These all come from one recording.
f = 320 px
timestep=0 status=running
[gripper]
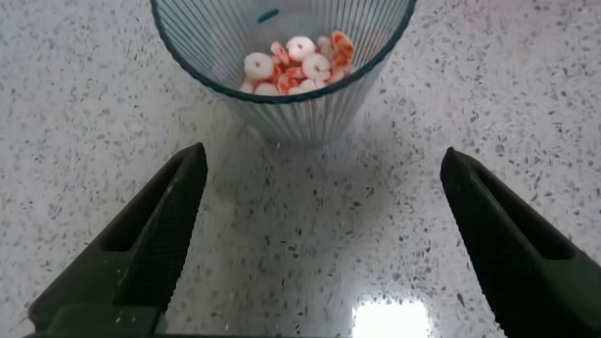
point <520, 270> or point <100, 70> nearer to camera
point <520, 270>
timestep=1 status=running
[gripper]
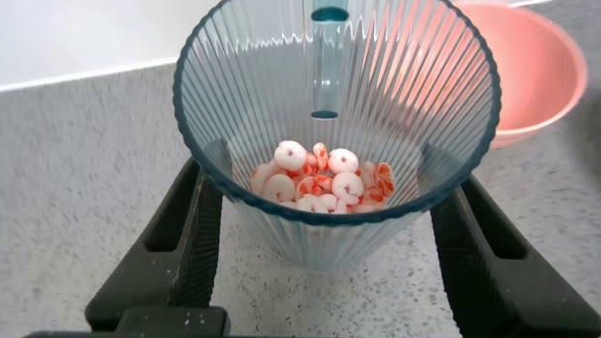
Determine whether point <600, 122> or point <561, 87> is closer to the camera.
point <561, 87>
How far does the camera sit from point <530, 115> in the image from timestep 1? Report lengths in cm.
27.1
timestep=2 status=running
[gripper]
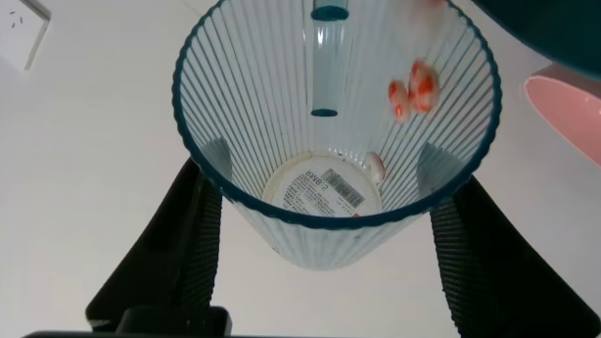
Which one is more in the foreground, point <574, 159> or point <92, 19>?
point <574, 159>
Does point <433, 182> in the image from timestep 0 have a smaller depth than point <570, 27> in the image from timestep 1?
Yes
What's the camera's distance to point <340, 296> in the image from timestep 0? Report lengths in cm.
18.6
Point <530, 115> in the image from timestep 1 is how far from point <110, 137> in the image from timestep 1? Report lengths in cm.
43.7
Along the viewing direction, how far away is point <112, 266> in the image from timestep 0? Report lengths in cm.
6.8
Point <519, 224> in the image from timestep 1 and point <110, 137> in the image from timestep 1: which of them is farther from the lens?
point <110, 137> in the image from timestep 1
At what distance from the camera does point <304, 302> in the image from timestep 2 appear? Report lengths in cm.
41.8
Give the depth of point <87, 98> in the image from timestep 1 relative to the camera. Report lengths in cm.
41.0
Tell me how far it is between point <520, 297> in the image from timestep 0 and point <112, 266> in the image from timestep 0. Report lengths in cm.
9.7
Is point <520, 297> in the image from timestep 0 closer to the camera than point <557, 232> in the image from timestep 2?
Yes
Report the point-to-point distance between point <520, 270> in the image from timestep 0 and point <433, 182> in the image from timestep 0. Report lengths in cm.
11.8
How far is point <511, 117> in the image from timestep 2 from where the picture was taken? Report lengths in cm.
36.2
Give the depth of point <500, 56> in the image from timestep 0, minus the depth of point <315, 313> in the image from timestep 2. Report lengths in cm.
-21.6
